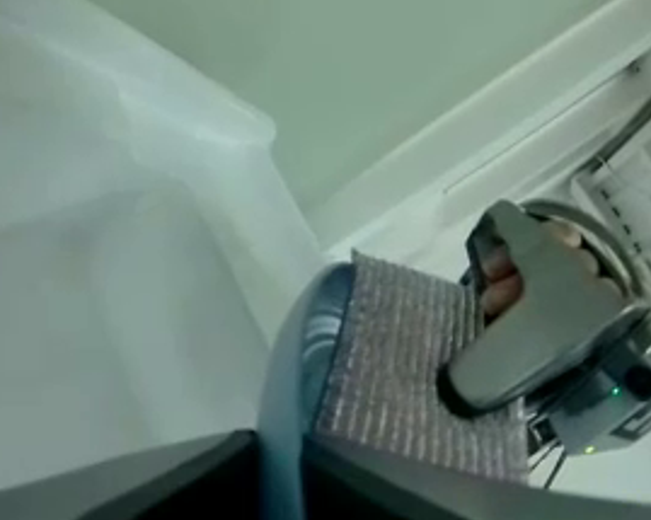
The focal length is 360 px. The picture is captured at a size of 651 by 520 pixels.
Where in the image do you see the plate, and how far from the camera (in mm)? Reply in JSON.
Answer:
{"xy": [289, 436], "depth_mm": 96}

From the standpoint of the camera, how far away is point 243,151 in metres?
0.505

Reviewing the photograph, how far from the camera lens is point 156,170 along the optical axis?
1.093 feet

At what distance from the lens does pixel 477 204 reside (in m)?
2.174

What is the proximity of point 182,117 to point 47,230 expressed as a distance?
215 millimetres

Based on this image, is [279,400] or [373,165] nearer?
[279,400]

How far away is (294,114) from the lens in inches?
30.71

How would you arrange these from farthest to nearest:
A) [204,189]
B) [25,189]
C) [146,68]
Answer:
1. [204,189]
2. [146,68]
3. [25,189]

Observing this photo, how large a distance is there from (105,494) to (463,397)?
119 mm

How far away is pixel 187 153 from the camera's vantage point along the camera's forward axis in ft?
1.288

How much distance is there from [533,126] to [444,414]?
1.428 m

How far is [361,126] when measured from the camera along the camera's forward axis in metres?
0.999

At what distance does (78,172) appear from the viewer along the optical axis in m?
0.256

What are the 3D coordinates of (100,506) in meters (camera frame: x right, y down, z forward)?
(-0.040, 0.046, 0.052)

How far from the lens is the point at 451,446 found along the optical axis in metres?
0.122

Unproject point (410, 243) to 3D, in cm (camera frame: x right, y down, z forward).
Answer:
(53.8, -10.6, 231.8)

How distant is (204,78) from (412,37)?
0.551 m

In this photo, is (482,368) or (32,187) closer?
(482,368)
